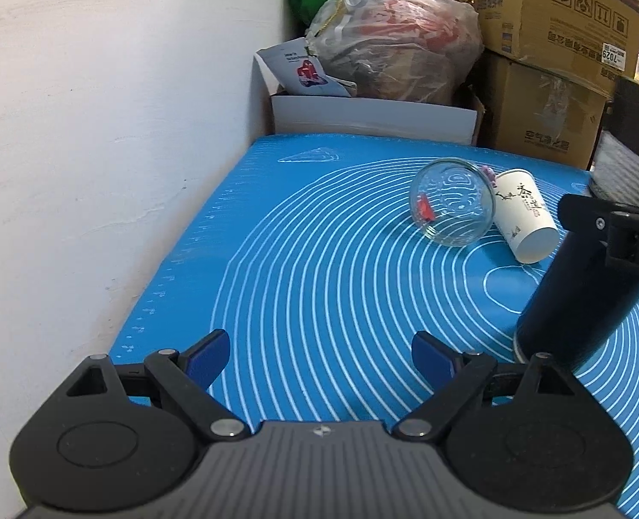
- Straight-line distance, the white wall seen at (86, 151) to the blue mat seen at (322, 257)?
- Between the white wall seen at (86, 151) and the blue mat seen at (322, 257), the distance is 21.6 cm.
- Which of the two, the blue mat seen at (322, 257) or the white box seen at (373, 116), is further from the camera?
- As for the blue mat seen at (322, 257) and the white box seen at (373, 116), the farther away is the white box.
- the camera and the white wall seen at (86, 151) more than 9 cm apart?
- yes
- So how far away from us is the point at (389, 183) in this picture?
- The distance from the camera to the point at (389, 183) is 37.9 cm.
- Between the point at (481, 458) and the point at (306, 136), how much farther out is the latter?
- The range offset of the point at (306, 136) beyond the point at (481, 458) is 45.9 cm.
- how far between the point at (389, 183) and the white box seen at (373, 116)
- The point at (389, 183) and the white box seen at (373, 116) are 18.0 cm apart.
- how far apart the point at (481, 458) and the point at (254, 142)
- The direct distance between the point at (481, 458) and the point at (254, 142) works out to 54.2 cm.
